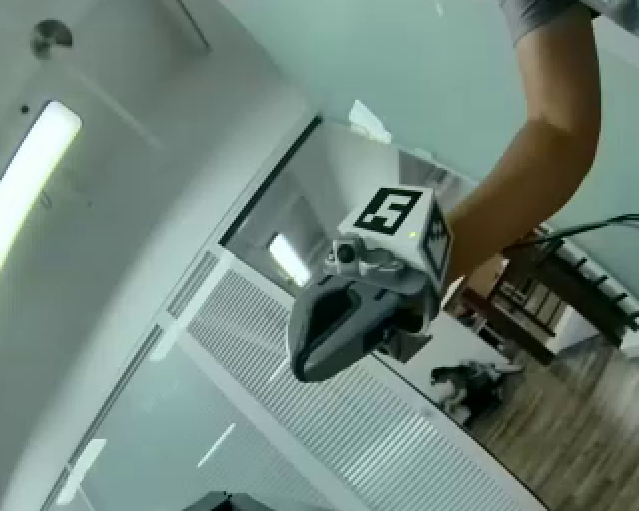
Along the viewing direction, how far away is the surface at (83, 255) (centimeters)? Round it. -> about 175cm
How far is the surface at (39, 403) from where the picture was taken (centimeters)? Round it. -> about 137cm
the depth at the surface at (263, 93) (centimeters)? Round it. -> about 187cm
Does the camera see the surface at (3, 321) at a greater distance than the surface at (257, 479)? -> yep
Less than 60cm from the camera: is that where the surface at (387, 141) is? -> nope
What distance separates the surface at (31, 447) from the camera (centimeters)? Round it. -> about 122cm
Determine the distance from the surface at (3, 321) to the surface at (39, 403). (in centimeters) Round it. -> about 86cm
